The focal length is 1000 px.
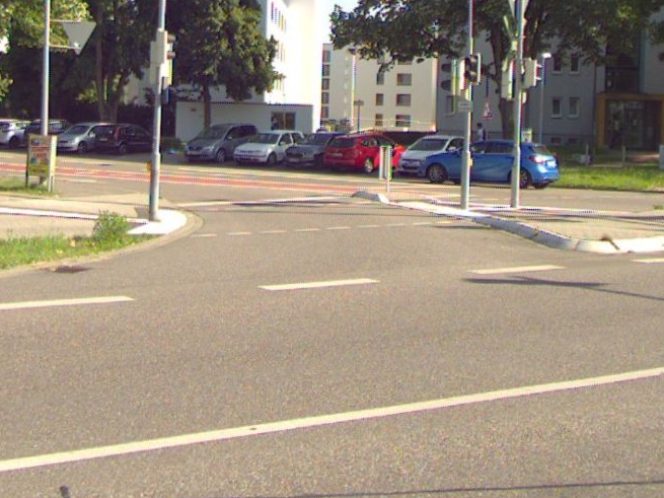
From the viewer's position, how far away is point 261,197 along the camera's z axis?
21.3m

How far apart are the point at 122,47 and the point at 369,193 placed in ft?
143

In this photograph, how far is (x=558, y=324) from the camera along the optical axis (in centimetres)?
827

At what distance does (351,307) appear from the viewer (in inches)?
336

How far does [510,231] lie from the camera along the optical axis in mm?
15459

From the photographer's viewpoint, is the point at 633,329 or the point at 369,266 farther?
the point at 369,266

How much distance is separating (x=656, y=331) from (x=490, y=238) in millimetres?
6149

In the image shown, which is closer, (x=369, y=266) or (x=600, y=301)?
(x=600, y=301)

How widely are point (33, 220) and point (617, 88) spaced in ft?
177

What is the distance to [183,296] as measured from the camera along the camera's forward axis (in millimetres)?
8764

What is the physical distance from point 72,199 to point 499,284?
10.6m

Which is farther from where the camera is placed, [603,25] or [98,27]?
[98,27]

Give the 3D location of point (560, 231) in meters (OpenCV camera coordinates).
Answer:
(3.16, -0.28, 15.04)

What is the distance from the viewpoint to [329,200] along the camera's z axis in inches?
828

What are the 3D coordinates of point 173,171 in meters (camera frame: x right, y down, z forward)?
(-4.68, -2.17, 29.30)

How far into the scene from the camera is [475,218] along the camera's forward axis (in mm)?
17657

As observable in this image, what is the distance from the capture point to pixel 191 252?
38.4ft

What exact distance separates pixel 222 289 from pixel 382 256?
133 inches

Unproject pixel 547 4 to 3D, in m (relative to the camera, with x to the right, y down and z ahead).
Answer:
(10.76, -11.94, 52.11)

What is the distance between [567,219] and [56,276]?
921cm

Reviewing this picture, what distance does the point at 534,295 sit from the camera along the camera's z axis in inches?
378

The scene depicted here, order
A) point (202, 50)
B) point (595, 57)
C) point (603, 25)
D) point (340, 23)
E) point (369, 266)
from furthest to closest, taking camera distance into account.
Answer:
1. point (595, 57)
2. point (202, 50)
3. point (603, 25)
4. point (340, 23)
5. point (369, 266)

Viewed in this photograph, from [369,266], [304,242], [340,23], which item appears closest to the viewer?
[369,266]
